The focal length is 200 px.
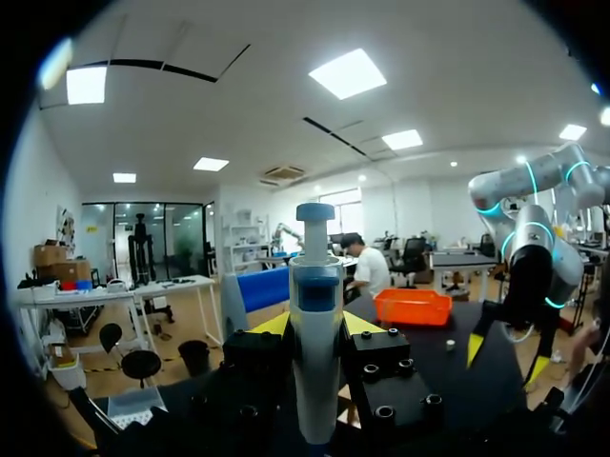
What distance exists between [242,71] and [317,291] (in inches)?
84.67

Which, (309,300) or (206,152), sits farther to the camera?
(206,152)

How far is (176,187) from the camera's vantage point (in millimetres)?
4320

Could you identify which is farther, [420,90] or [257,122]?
[257,122]

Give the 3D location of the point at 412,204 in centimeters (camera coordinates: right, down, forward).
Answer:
(260.6, -90.5, 491.3)

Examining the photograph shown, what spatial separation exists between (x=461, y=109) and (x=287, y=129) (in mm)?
2509

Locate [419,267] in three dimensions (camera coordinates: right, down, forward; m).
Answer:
(1.692, 0.466, 2.924)

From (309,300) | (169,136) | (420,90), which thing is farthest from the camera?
(169,136)

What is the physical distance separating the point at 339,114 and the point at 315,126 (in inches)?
16.67

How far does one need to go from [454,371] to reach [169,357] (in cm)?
219.9

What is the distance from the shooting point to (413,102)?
1868 millimetres

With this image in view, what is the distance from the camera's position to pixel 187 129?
2.099 m

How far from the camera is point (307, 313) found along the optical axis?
0.072 meters

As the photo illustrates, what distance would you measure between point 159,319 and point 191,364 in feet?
5.692

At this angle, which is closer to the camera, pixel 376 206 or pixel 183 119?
pixel 183 119

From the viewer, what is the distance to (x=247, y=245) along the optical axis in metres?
4.857

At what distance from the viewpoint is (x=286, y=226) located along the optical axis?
3122 millimetres

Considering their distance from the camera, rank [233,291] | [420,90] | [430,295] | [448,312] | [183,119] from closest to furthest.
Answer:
[233,291]
[448,312]
[430,295]
[420,90]
[183,119]

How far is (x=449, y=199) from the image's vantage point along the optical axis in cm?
432.7

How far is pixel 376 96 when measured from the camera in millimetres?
1860

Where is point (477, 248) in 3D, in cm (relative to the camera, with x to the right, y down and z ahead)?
(378.7, 23.2, 360.0)

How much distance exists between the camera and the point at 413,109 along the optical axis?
201.4 cm

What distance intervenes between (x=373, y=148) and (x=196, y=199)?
512.0cm
